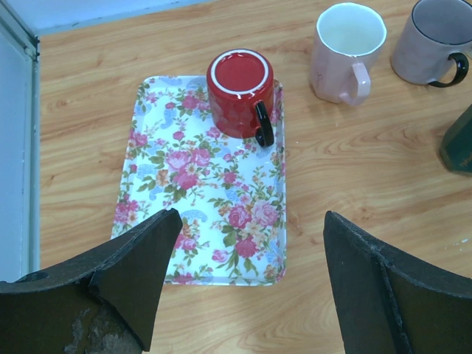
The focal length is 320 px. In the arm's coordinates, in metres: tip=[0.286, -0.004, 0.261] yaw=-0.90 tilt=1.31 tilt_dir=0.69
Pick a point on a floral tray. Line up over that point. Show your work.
Floral tray: at (202, 172)
Where the gripper would land: (260, 280)
Error right in the image ≈ -0.077 m
Error up in the image ≈ 0.138 m
Image right, in the arm's axes = (cos(yaw), sin(yaw)) = (cos(-0.90), sin(-0.90)) = (0.622, -0.783)
Image up, in the arm's axes = (-sin(yaw), cos(yaw)) = (0.783, 0.622)
Move = error right × image right + error up × image up = -0.077 × (0.622, -0.783) + 0.138 × (0.783, 0.622) = (0.060, 0.146) m
New position = tip + move = (0.286, -0.004) + (0.060, 0.146) = (0.346, 0.142) m
Length of the move = √(0.060² + 0.146²) = 0.158 m
Lined up before moving (within 0.02 m)? 0.158 ≥ 0.02, so no
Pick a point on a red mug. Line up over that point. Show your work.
Red mug: at (239, 75)
Where the gripper would land: (260, 280)
Error right in the image ≈ -0.022 m
Error up in the image ≈ 0.225 m
Image right, in the arm's axes = (cos(yaw), sin(yaw)) = (cos(-0.90), sin(-0.90)) = (0.622, -0.783)
Image up, in the arm's axes = (-sin(yaw), cos(yaw)) = (0.783, 0.622)
Move = error right × image right + error up × image up = -0.022 × (0.622, -0.783) + 0.225 × (0.783, 0.622) = (0.162, 0.157) m
New position = tip + move = (0.286, -0.004) + (0.162, 0.157) = (0.448, 0.153) m
Length of the move = √(0.162² + 0.157²) = 0.226 m
Lined up before moving (within 0.02 m)? 0.226 ≥ 0.02, so no
